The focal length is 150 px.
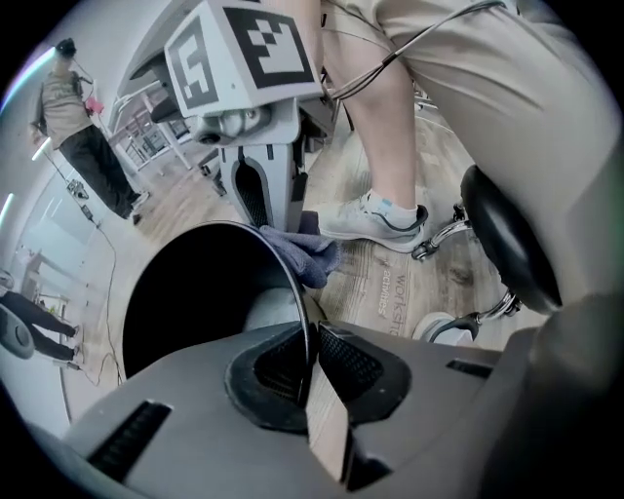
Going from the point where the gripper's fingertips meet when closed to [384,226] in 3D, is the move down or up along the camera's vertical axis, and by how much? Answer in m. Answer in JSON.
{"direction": "up", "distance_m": 0.102}

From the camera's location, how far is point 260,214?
15.9cm

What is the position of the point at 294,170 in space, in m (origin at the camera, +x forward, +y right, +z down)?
(0.113, -0.015, -0.066)

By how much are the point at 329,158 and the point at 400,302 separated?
2.118 ft

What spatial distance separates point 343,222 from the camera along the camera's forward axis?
356 mm

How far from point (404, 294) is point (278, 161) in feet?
1.156

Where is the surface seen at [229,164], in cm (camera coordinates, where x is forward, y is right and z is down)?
(12.5, -8.4, -8.6)

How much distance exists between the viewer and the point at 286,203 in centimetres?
11.8

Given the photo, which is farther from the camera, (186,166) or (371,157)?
(186,166)

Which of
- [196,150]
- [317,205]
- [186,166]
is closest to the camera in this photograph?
[317,205]

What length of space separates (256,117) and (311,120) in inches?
1.60

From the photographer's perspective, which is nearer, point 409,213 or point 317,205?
point 409,213

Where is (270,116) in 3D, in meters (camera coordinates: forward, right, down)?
(0.082, -0.030, -0.095)

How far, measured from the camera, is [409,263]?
33.2 cm

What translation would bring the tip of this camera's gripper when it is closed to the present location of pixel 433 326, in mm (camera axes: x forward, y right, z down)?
(98, 213, 88)

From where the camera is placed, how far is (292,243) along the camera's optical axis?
136 mm

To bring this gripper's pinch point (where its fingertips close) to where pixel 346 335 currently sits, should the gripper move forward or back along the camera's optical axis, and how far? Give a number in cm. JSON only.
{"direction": "back", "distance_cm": 3.0}

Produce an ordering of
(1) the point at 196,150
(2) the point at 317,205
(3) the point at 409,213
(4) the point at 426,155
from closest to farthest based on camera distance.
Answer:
(3) the point at 409,213
(2) the point at 317,205
(4) the point at 426,155
(1) the point at 196,150

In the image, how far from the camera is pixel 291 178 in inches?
4.27

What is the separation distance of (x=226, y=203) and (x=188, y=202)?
338 millimetres

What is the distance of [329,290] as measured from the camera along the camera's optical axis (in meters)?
0.333

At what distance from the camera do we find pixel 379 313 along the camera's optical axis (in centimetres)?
29.1

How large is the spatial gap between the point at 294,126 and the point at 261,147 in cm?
3.4

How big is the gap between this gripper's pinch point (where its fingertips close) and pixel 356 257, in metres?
0.274

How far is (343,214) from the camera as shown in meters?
0.352

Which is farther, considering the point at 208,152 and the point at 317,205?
the point at 208,152

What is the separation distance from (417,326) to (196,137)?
0.440m
